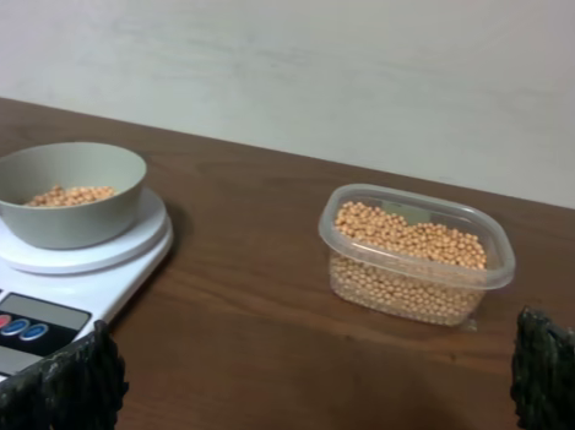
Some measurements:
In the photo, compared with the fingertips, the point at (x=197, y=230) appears higher.
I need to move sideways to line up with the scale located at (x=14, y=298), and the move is 21 cm to the left.
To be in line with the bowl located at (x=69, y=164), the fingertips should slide 22 cm to the left.
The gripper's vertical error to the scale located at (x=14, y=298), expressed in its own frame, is 10 cm down.
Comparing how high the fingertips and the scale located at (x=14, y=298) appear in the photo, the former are lower.
